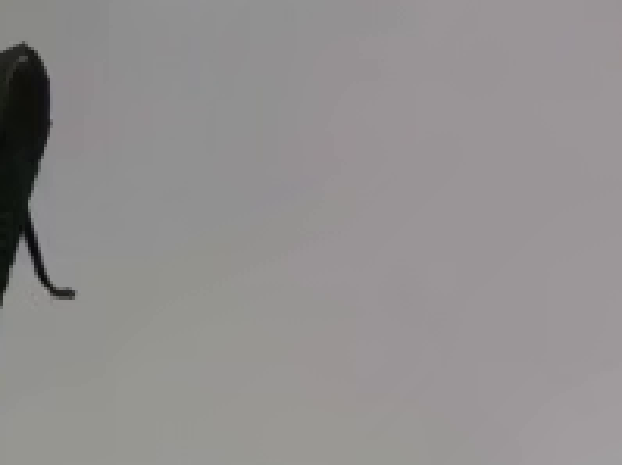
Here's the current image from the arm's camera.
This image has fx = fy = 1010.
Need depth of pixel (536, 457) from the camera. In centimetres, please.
~27.7 cm
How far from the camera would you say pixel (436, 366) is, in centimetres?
~29.9 cm
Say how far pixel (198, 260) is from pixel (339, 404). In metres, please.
~0.071 m
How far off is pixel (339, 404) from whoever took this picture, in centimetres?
~29.2 cm
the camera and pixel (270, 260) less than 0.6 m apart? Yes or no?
Yes
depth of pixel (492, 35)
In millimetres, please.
~402 mm
